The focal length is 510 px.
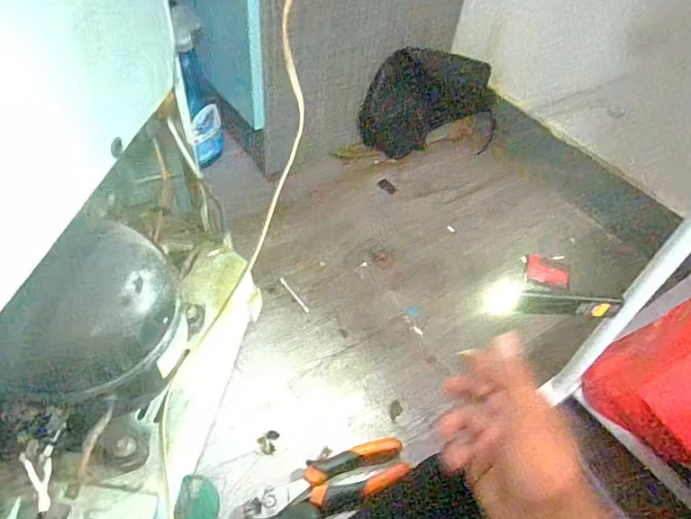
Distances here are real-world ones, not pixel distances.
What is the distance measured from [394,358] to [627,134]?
1.719 ft

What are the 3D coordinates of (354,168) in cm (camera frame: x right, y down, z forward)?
(1.7, -17.0, 96.1)

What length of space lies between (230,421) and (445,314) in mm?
317

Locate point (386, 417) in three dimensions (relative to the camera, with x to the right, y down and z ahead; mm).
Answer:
(51, 196, 625)

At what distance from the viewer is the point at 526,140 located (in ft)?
3.030

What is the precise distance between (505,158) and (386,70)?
0.269 meters

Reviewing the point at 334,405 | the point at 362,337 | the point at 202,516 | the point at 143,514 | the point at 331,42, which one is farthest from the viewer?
the point at 331,42

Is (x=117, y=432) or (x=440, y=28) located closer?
(x=117, y=432)

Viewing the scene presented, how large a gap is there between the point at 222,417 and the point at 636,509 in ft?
1.562

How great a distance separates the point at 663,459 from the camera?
519 millimetres

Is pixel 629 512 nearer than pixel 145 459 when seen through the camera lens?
No

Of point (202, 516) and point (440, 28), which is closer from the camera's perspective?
point (202, 516)

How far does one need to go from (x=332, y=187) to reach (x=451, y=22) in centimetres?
37.6

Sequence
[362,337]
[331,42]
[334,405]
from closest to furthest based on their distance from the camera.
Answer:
[334,405]
[362,337]
[331,42]

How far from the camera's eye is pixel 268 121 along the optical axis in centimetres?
83.1

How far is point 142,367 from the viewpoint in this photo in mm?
442

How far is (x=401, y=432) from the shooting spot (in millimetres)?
608

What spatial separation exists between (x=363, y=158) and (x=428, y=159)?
0.398ft

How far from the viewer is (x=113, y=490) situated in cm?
47.2

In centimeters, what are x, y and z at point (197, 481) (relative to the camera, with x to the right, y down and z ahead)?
(-15.9, 23.9, 54.2)

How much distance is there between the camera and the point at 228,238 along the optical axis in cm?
70.3

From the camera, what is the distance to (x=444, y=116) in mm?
957

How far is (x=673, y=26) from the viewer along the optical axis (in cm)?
70.2
